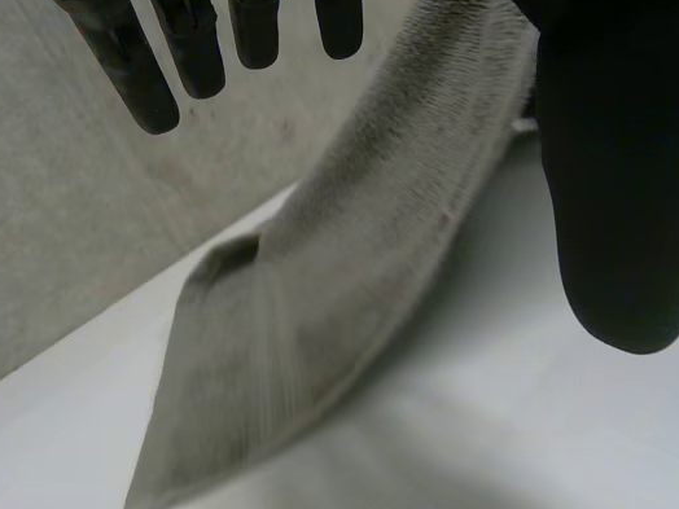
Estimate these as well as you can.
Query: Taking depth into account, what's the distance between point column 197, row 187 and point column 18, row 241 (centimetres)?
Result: My estimate is 20.7 cm.
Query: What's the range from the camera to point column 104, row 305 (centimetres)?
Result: Around 60.7 cm.
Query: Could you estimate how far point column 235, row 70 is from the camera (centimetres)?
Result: Its depth is about 67.6 cm.
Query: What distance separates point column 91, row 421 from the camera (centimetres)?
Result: About 36.3 cm from the camera.
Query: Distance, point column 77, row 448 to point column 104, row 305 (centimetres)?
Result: 29.8 cm or so.
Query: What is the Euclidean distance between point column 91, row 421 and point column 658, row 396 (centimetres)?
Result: Best guess: 34.9 cm.
